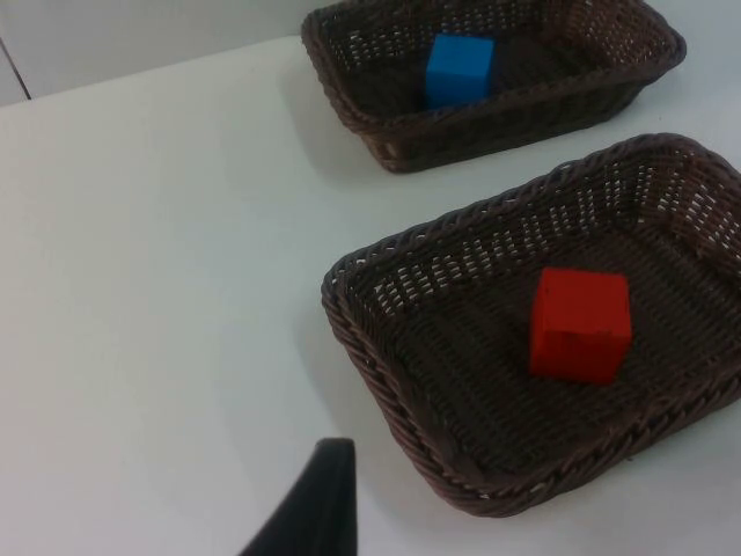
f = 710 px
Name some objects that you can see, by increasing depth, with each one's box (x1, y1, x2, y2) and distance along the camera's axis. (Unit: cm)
red cube: [530, 268, 632, 385], 41.7 cm
brown wicker basket: [322, 136, 741, 517], 48.8 cm
blue cube: [425, 34, 496, 109], 57.9 cm
brown wicker basket: [302, 0, 685, 171], 66.2 cm

